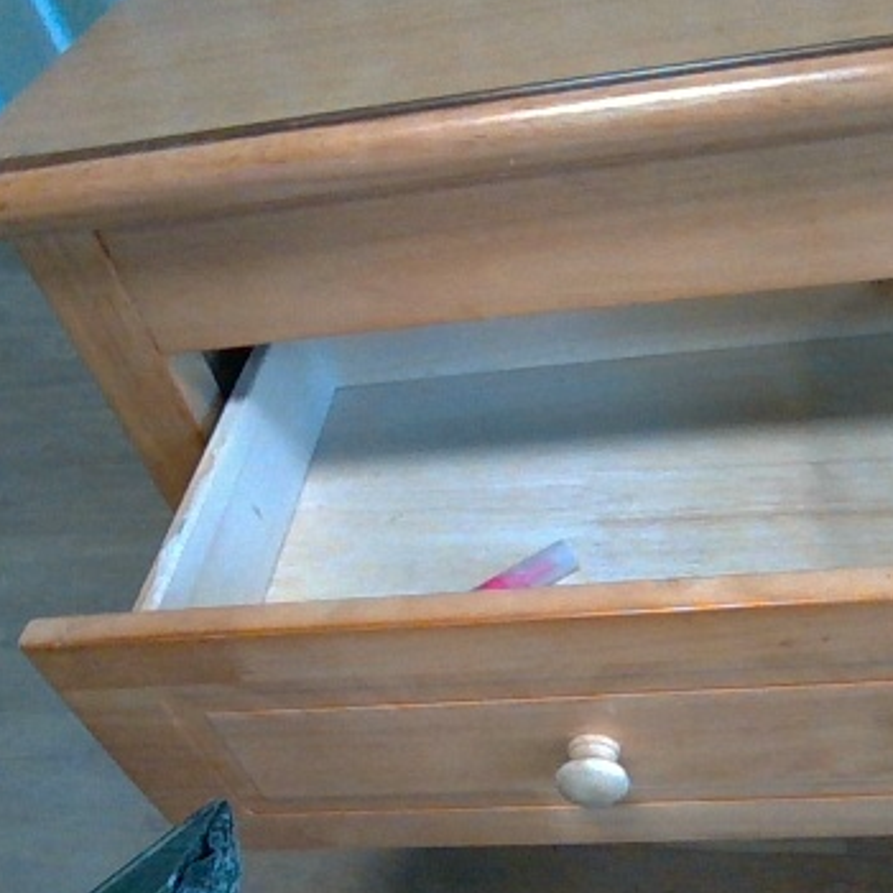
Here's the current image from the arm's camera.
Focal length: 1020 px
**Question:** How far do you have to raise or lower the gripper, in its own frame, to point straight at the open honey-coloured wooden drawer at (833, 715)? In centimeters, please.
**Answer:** down 13.0 cm

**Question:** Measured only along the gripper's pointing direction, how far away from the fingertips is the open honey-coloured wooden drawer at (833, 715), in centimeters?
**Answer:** approx. 19.3 cm

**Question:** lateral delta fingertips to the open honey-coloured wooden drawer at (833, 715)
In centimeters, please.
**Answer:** right 8.3 cm

